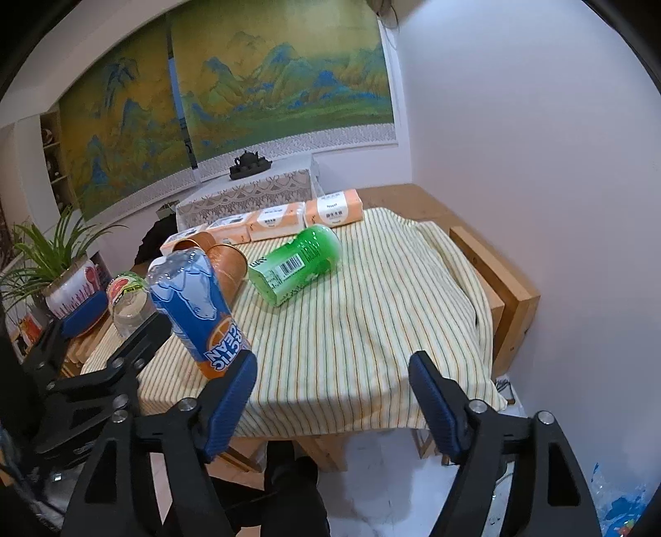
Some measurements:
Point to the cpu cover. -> No cpu cover in view, so I can't say.
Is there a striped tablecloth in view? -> yes
